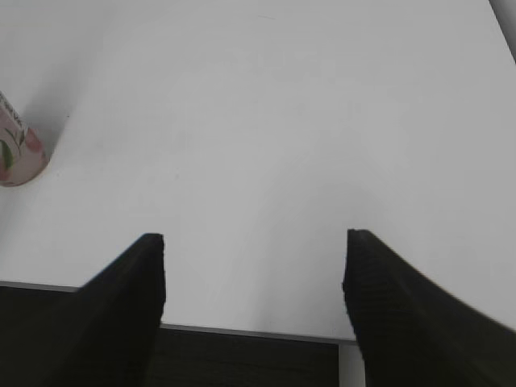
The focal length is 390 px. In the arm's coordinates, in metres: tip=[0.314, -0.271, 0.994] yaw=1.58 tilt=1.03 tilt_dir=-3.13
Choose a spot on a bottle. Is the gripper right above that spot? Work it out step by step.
Bottle: pixel (18, 148)
Going straight down, the gripper lands at: (251, 378)
Offset right in the picture ≈ -0.228 m
Offset up in the picture ≈ 0.205 m
Picture right, in the arm's axes = (cos(yaw), sin(yaw)) = (cos(1.58), sin(1.58)) = (-0.009, 1.000)
Picture up, in the arm's axes = (-sin(yaw), cos(yaw)) = (-1.000, -0.009)
Move = offset right · picture right + offset up · picture up = -0.228 · (-0.009, 1.000) + 0.205 · (-1.000, -0.009) = (-0.203, -0.230) m
New position = tip + move = (0.314, -0.271) + (-0.203, -0.230) = (0.111, -0.501) m
Length of the move = √((-0.203)² + (-0.230)²) = 0.307 m
Lined up (within 0.02 m)? 0.307 ≥ 0.02, so no
